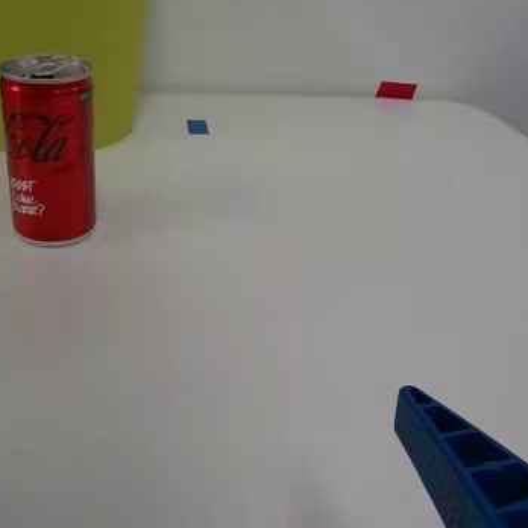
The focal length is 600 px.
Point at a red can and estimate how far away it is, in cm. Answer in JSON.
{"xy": [47, 113], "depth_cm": 31.7}
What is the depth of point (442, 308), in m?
0.335
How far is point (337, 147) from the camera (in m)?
0.538
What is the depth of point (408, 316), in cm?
32.7
